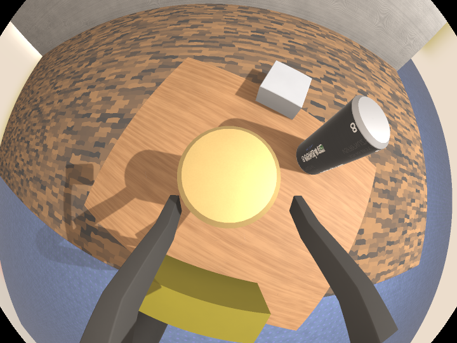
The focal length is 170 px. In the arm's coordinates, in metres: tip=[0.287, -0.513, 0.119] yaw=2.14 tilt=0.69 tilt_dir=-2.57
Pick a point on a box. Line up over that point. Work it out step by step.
Box: pixel (284, 89)
Where the gripper would land if lowered vertically: (231, 204)
Gap right in the picture ~ 0.073 m
Gap up in the picture ~ 0.155 m
Picture right, in the arm's axes = (cos(yaw), sin(yaw)) = (cos(2.14), sin(2.14)) = (-0.539, 0.842)
Picture up, in the arm's axes = (-sin(yaw), cos(yaw)) = (-0.842, -0.539)
Move = gap right * picture right + gap up * picture up = 0.073 * (-0.539, 0.842) + 0.155 * (-0.842, -0.539) = (-0.170, -0.022) m
New position = tip + move = (0.287, -0.513) + (-0.170, -0.022) = (0.117, -0.535) m
Length of the move = sqrt((-0.170)**2 + (-0.022)**2) = 0.171 m
Lined up before moving (within 0.02 m)? 0.171 >= 0.02, so no
